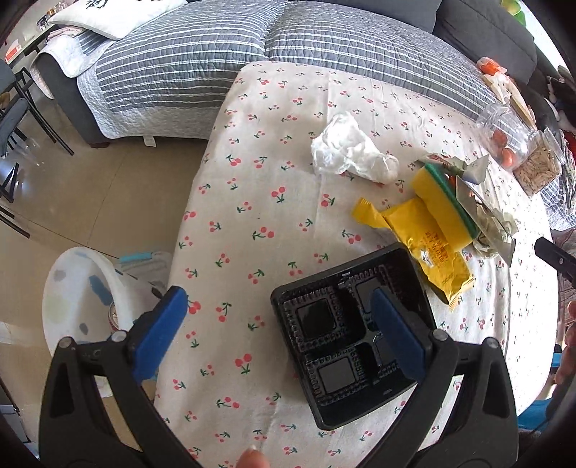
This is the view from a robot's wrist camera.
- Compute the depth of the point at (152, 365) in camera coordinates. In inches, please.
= 2.5
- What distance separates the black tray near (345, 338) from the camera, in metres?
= 0.155
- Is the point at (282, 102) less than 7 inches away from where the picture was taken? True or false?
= false
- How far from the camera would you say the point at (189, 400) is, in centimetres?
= 13.5
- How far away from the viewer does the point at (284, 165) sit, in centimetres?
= 22.1
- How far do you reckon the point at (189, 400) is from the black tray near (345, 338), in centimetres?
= 14.5
